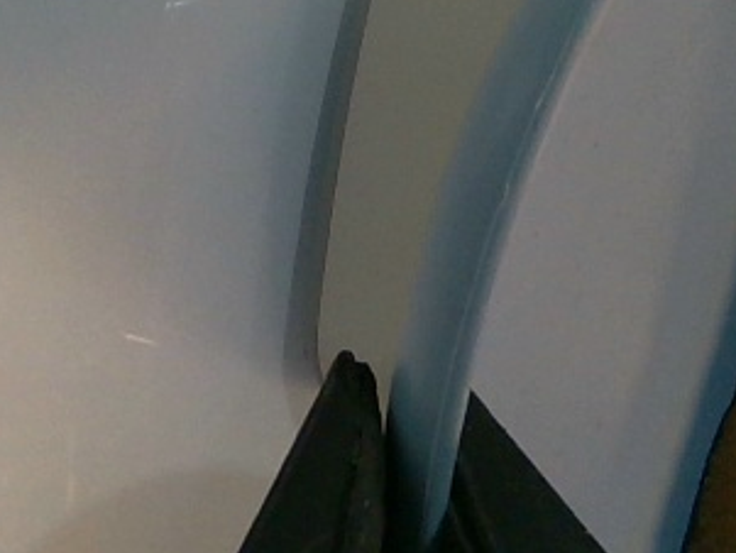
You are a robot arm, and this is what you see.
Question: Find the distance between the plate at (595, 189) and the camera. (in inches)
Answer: 4.7 inches.

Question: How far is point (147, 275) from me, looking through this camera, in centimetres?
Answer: 39.9 centimetres.

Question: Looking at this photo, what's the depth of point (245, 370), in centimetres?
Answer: 43.2 centimetres.

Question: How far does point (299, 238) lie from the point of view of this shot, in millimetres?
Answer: 446 millimetres.

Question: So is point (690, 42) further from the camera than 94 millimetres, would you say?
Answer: Yep.

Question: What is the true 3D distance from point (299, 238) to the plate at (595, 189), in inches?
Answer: 13.1 inches.

